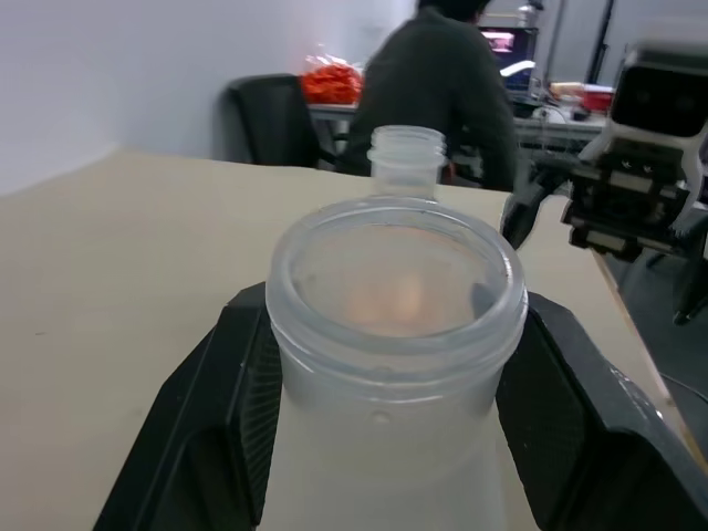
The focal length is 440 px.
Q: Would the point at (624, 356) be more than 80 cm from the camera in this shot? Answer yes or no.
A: no
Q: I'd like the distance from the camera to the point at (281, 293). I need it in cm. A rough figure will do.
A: 7 cm
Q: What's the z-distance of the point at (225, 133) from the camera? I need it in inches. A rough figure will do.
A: 38 in
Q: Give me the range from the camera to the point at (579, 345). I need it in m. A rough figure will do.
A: 0.07 m
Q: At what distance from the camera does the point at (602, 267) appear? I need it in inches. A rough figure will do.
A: 17 in
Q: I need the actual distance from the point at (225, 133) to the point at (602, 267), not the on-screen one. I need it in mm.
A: 804 mm
